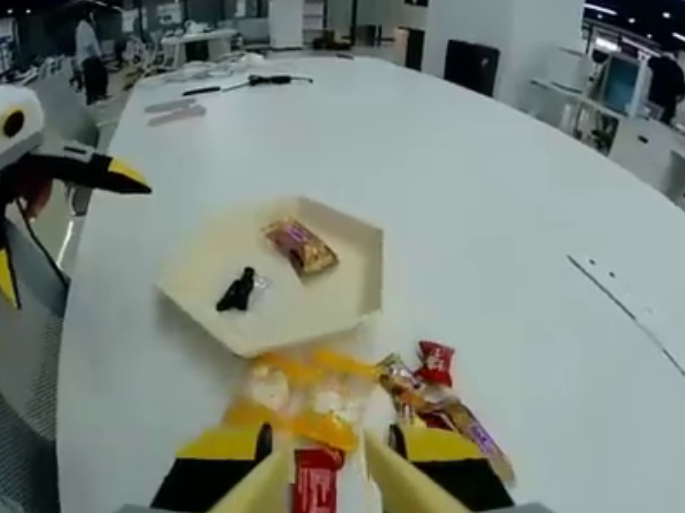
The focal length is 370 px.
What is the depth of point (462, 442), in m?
0.091
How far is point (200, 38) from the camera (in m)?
4.275
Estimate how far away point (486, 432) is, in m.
0.216
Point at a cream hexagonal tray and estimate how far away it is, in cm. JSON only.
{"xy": [293, 309], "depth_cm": 31.7}
